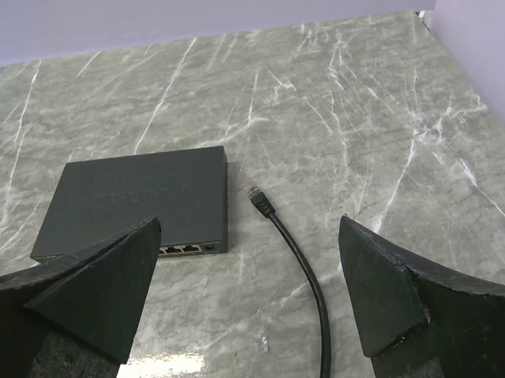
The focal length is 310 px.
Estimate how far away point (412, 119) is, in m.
0.33
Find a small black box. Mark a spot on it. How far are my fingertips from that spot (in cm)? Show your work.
Where the fingertips would meet: pixel (247, 225), depth ≈ 14.9 cm
Small black box: pixel (104, 196), depth ≈ 27.5 cm
Ahead = object depth - fingertip depth = 27.5 - 14.9 = 12.6 cm
Right of the fingertips ≈ -13.2 cm
Down from the fingertips ≈ -1.0 cm
Total distance = √(ahead² + right² + down²) = √(12.6² + (-13.2)² + (-1.0)²) = 18.3 cm
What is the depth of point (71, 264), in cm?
8.8
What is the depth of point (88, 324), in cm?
8.8
